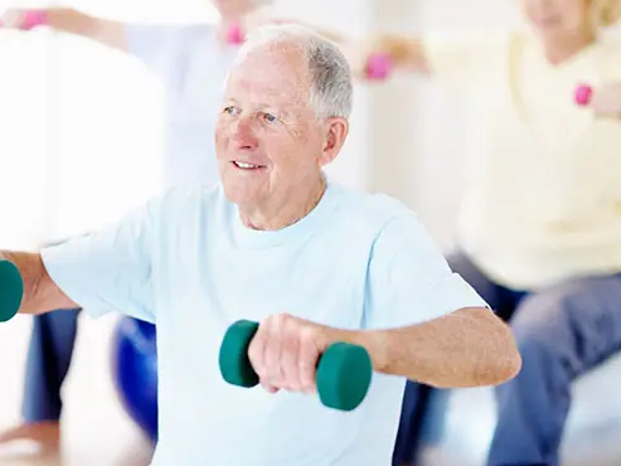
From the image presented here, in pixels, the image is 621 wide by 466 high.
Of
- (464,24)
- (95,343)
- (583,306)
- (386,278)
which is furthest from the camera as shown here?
(464,24)

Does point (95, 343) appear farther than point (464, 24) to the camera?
No

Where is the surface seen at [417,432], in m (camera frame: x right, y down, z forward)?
(0.23, 0.44, 2.67)

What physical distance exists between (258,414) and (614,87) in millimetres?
1356

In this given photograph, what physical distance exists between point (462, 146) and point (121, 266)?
4267 millimetres

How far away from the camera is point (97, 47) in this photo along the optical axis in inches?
214

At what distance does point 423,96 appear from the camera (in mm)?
5895

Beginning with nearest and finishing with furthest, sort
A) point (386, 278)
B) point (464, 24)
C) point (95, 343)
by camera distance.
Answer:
point (386, 278), point (95, 343), point (464, 24)

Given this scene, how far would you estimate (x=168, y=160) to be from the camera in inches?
118

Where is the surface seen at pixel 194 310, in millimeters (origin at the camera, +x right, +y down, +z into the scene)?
(-154, 103, 1623)

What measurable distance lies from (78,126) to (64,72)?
0.25 meters

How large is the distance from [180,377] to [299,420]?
18cm

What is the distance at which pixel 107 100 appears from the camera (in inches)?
215

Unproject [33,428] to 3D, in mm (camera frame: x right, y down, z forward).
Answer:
(-714, 505, 3134)

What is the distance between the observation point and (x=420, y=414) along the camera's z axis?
2.67 metres

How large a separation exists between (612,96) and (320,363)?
1599 mm

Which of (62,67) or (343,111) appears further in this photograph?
(62,67)

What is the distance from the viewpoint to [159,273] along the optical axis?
5.49ft

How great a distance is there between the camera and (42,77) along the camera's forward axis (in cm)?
544

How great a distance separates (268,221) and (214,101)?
137 cm

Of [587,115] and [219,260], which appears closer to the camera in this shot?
[219,260]

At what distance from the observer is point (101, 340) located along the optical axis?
472 cm

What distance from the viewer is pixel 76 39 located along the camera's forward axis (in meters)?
5.43
